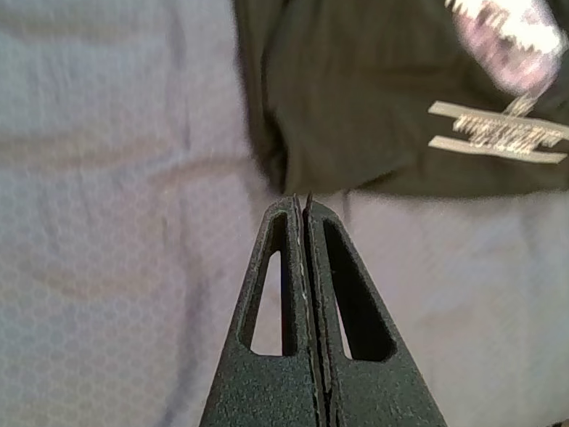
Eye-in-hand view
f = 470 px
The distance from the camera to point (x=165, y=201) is 25cm.
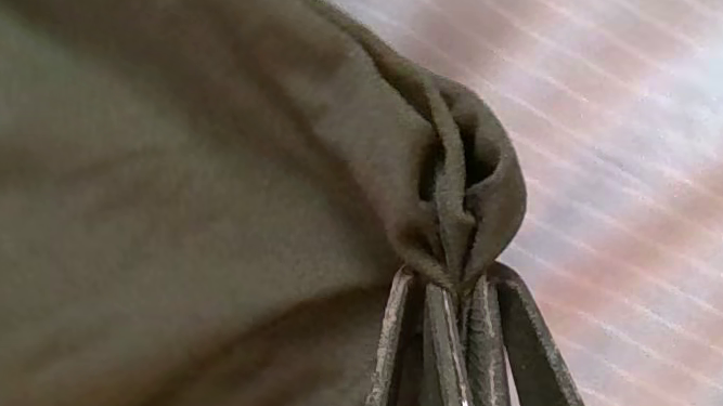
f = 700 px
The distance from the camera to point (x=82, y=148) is 16cm.
